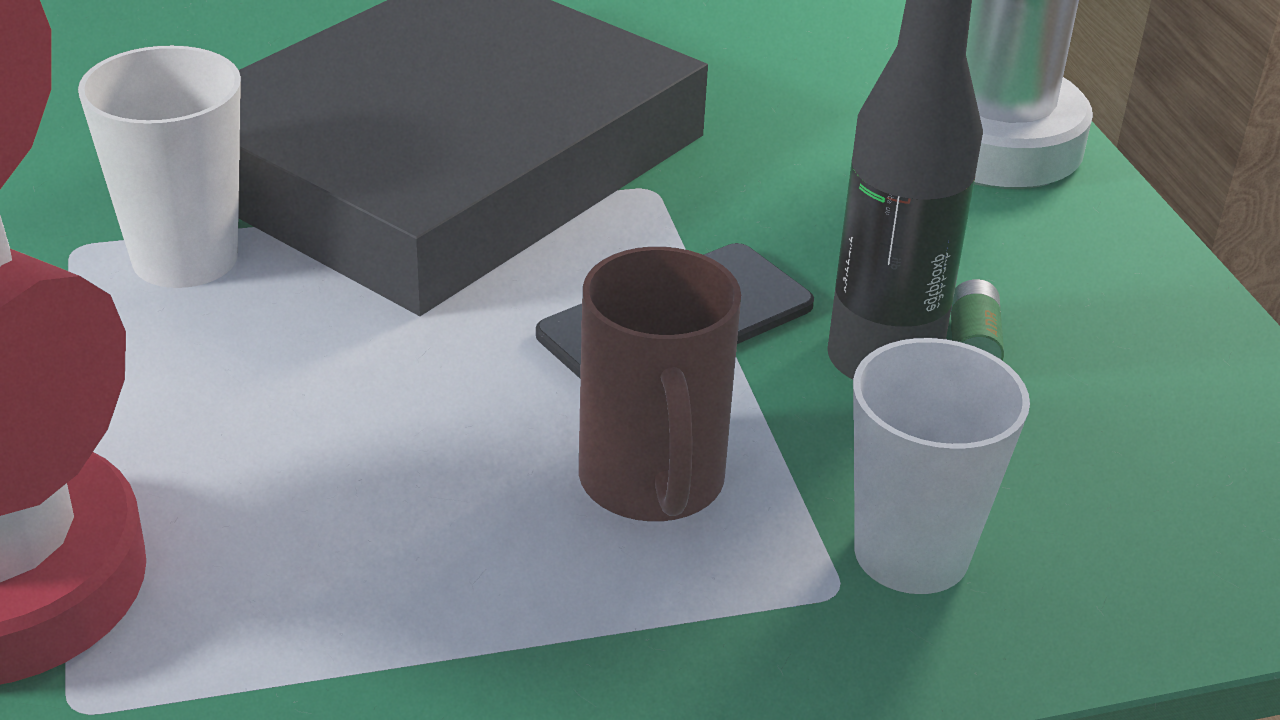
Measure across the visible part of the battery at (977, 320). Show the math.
Real size ≈ 2.5 cm
Endpoints: (951, 322), (1000, 319)
Size in the image = √((1000 − 951)² + (322 − 319)²) = 49 px
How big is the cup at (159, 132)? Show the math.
Real size ≈ 12.7 cm
Endpoints: (159, 46), (159, 285)
Size in the image = 285 − 46 = 239 px
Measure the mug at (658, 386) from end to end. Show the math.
Real size ≈ 12.7 cm
Endpoints: (656, 521), (662, 246)
Size in the image = √((662 − 656)² + (521 − 246)²) = 275 px
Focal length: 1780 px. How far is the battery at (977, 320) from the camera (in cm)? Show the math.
Depth = focal length × real size ÷ size in the image = 1780 × 2.5 ÷ 49 = 90.8 cm
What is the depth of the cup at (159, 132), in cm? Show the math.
Depth = focal length × real size ÷ size in the image = 1780 × 12.7 ÷ 239 = 94.6 cm
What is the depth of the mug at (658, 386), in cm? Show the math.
Depth = focal length × real size ÷ size in the image = 1780 × 12.7 ÷ 275 = 82.2 cm
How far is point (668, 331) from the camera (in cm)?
84.1
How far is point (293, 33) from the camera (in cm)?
118.8
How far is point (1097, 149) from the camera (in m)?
1.109
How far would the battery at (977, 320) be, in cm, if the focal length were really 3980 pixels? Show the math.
Depth = focal length × real size ÷ size in the image = 3980 × 2.5 ÷ 49 = 203.1 cm
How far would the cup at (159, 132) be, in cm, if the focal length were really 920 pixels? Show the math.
Depth = focal length × real size ÷ size in the image = 920 × 12.7 ÷ 239 = 48.9 cm
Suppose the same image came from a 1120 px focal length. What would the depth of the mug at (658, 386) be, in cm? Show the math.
Depth = focal length × real size ÷ size in the image = 1120 × 12.7 ÷ 275 = 51.7 cm
